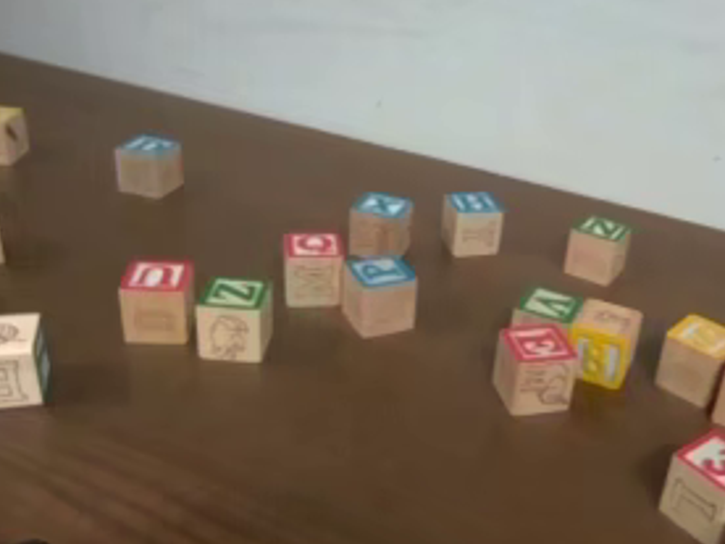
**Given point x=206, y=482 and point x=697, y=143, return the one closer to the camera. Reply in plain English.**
In the depth comparison of point x=206, y=482 and point x=697, y=143, the closer one is point x=206, y=482.

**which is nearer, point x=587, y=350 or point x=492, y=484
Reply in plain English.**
Measured from the camera, the closer of point x=587, y=350 and point x=492, y=484 is point x=492, y=484.

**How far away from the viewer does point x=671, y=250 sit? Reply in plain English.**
Point x=671, y=250 lies at roughly 55.2 centimetres from the camera.

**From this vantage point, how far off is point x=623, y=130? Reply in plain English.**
The z-distance from the camera to point x=623, y=130 is 59.3 centimetres.

